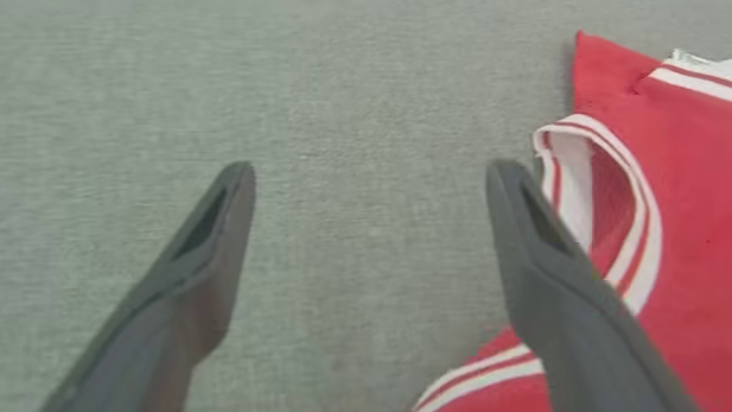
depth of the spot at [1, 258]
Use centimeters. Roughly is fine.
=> About 20 centimeters.
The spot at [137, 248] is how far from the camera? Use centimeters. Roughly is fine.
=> It's 21 centimeters away.
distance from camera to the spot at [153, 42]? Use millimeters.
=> The spot at [153, 42] sits about 266 millimeters away.
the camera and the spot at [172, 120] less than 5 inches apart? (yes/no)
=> No.
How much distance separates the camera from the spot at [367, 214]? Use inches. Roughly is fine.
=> Around 9 inches.
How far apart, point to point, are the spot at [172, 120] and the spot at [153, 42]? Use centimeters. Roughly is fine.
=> roughly 5 centimeters
